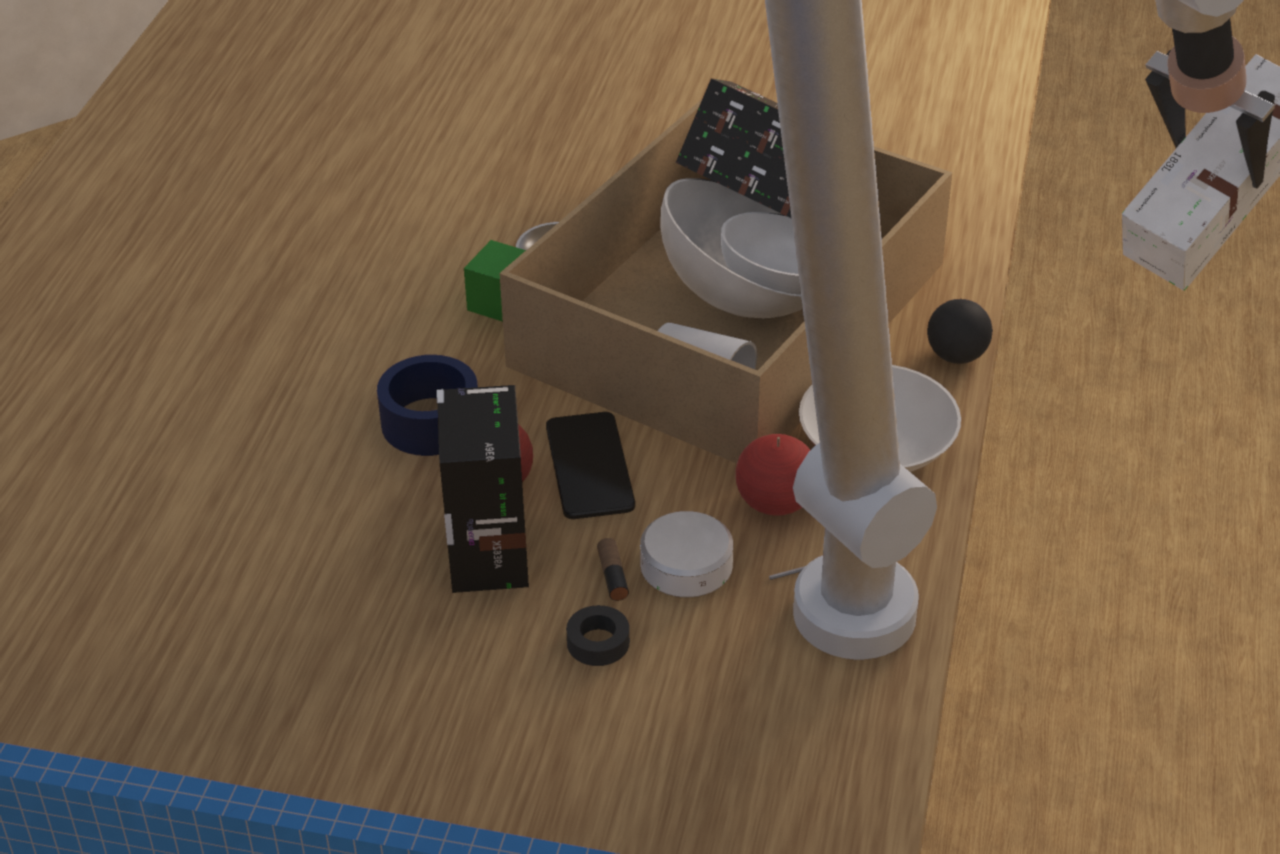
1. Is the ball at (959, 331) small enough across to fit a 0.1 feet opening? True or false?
False
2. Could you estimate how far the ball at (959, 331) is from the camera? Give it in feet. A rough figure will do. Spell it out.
Seven feet
